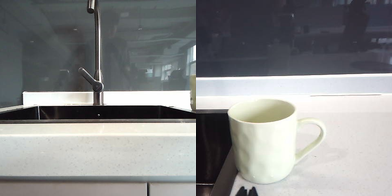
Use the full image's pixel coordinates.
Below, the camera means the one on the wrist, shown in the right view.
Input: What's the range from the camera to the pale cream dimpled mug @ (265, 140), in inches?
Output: 10.1 inches
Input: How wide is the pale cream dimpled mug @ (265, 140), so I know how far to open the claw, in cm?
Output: 12.4 centimeters
